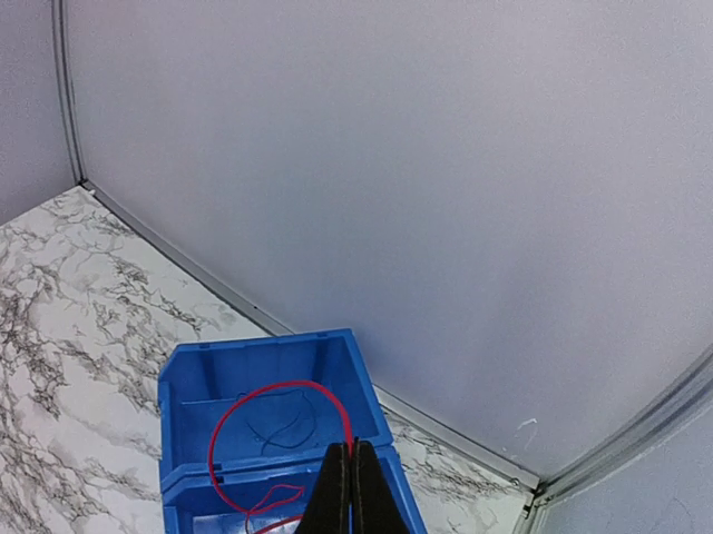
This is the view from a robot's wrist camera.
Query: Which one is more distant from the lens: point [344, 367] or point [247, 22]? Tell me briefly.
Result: Point [344, 367], by depth.
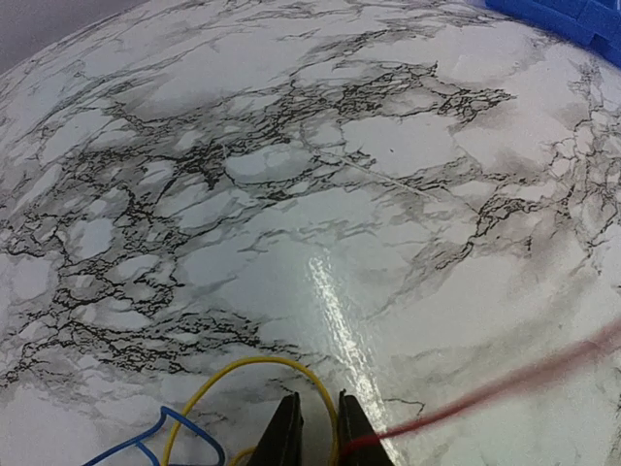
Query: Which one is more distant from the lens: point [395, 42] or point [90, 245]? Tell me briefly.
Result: Point [395, 42], by depth.
